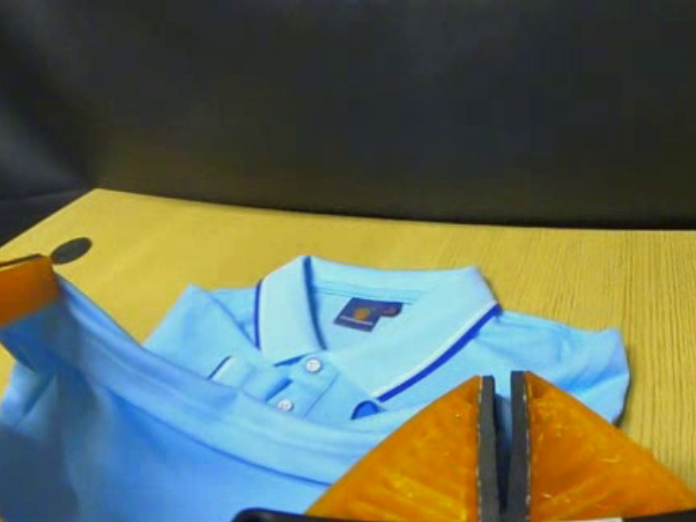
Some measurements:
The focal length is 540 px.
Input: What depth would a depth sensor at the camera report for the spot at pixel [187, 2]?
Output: The camera sees the spot at pixel [187, 2] at a depth of 0.376m.
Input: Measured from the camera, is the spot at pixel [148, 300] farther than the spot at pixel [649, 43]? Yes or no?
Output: yes
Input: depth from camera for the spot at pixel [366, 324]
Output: In this image, the depth of the spot at pixel [366, 324] is roughly 0.355m.
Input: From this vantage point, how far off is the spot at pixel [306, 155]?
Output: The distance between the lens and the spot at pixel [306, 155] is 0.442m.
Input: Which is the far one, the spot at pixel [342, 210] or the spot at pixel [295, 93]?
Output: In terms of distance to the camera, between the spot at pixel [342, 210] and the spot at pixel [295, 93] the larger belongs to the spot at pixel [342, 210].
